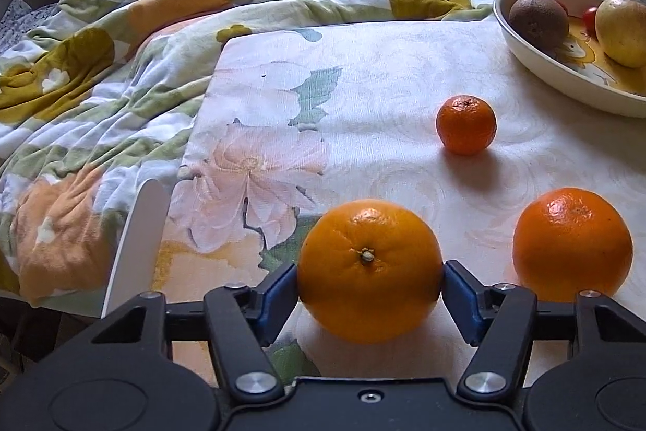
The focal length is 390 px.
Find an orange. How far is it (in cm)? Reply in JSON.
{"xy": [371, 269], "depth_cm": 12.5}
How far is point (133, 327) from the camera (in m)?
0.08
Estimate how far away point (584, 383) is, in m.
0.06
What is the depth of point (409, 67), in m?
0.29
